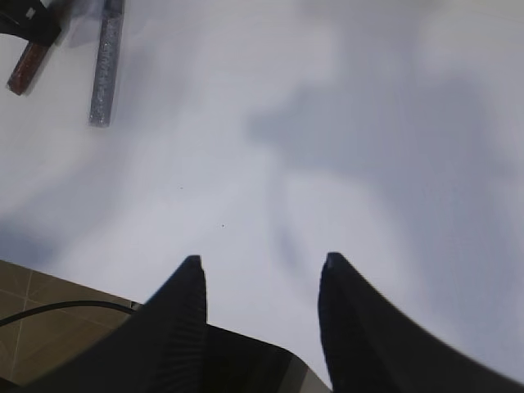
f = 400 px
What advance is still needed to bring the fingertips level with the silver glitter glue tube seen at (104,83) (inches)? Only counting the approach direction, the silver glitter glue tube seen at (104,83) is forward of the fingertip plane by 10.2 inches.
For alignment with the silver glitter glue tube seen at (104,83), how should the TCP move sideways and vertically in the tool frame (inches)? To center the silver glitter glue tube seen at (104,83) on the tool axis, the gripper moves 5.1 inches left and 0.2 inches up.
